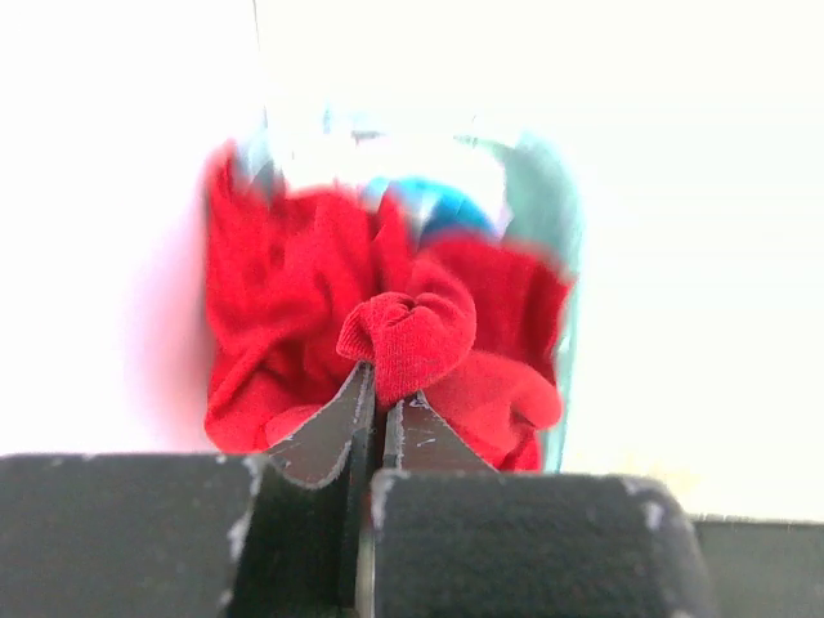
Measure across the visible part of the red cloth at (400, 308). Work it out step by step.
Actual size ≈ 22.4 cm
Opposite edges: (206, 296), (557, 319)
Size in the image = sqrt((557 - 206)^2 + (319 - 296)^2) = 352 px
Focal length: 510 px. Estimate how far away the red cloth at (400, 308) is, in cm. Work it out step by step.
Distance = focal length * actual size / size in the image = 510 * 22.4 / 352 = 32.5 cm
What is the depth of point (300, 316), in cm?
29.7
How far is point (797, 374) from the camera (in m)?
0.416
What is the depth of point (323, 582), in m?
0.061
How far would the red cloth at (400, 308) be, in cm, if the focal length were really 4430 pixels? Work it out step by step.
Distance = focal length * actual size / size in the image = 4430 * 22.4 / 352 = 281.9 cm
